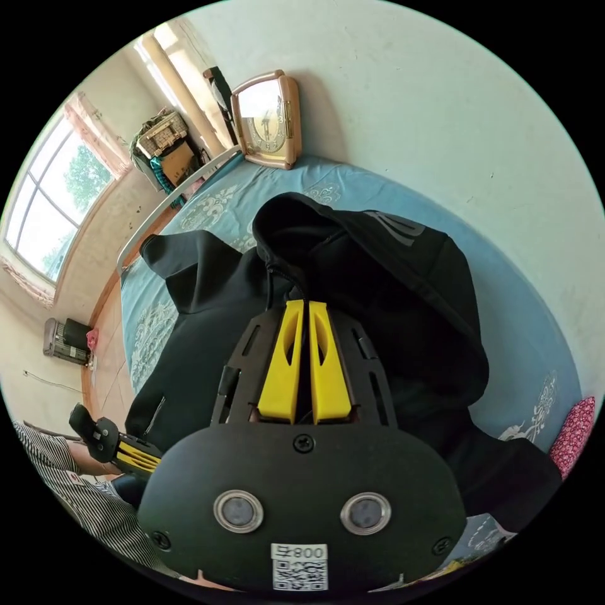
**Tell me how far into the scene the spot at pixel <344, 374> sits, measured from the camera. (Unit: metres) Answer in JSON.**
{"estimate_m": 0.073}

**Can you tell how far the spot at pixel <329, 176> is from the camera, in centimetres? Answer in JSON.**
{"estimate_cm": 40.8}

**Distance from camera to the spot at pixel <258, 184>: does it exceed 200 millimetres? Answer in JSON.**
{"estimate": true}

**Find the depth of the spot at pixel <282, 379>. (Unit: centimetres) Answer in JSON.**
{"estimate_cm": 7.0}

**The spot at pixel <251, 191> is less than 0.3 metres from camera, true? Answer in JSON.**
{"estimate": false}

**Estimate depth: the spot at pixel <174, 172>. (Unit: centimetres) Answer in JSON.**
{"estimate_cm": 110.9}

